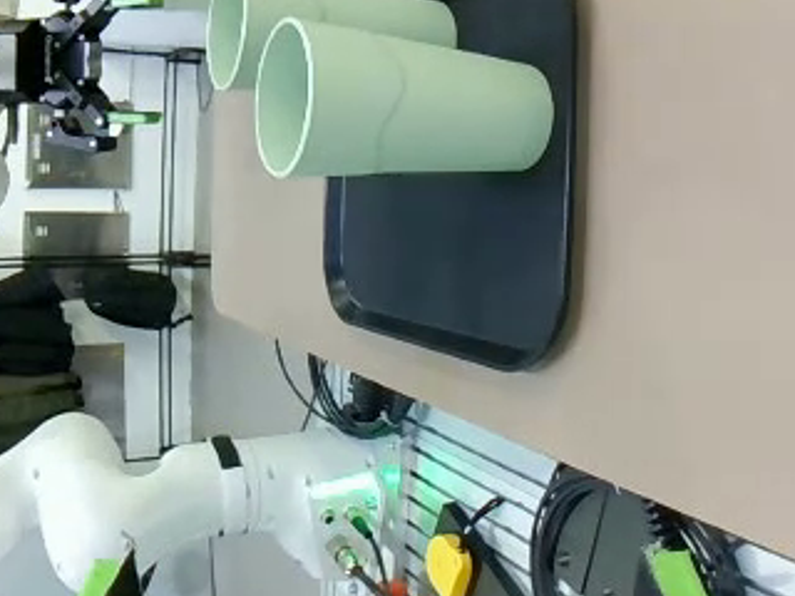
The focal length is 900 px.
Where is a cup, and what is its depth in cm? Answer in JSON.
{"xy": [354, 103], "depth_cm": 44.8}
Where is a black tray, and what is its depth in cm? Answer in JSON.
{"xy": [443, 261], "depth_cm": 63.8}
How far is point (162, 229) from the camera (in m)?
4.35
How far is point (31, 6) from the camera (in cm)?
401.0
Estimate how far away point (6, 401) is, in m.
3.87
